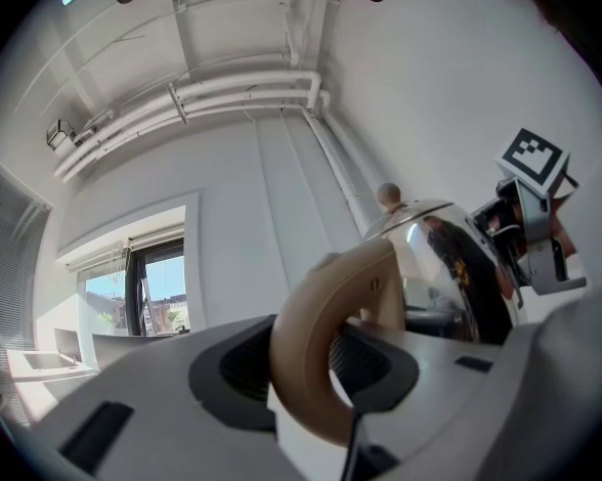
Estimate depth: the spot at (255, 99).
113.3 centimeters
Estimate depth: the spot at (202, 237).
82.6 centimeters
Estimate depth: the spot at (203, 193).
92.9 centimeters
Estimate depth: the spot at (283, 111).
131.1 centimeters
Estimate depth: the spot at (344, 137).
118.1 centimeters
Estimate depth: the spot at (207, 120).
119.5 centimeters
